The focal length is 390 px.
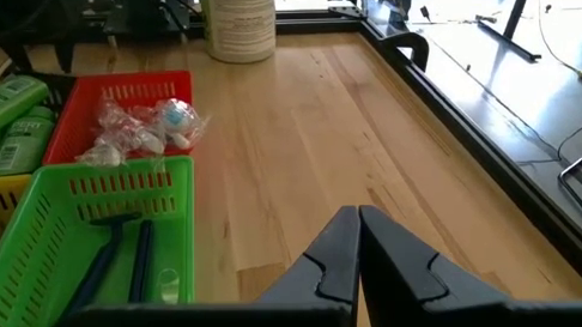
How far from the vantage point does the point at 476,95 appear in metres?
2.269

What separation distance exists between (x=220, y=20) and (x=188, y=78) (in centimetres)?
16.3

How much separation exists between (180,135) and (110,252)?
102 millimetres

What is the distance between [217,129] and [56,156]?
16.4 centimetres

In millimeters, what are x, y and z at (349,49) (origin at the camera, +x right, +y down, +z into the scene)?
(99, -192, 641)

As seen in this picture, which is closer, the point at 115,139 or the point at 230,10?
the point at 115,139

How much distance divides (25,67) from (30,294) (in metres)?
0.348

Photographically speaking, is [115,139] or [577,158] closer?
[115,139]

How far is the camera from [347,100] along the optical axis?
0.510 metres

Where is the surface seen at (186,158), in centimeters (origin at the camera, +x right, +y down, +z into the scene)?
(-8.2, -0.4, 31.3)

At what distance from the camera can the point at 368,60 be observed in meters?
0.610

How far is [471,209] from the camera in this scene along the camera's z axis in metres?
0.357

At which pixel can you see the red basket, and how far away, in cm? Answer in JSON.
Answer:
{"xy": [126, 89], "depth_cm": 43.0}

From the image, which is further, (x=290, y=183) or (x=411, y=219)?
(x=290, y=183)

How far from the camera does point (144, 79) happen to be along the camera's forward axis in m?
0.429

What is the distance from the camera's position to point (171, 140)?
0.321m

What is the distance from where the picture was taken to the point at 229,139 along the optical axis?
0.436m

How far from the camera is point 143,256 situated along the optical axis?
0.300 meters

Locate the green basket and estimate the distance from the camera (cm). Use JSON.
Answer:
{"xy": [91, 224], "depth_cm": 32.7}
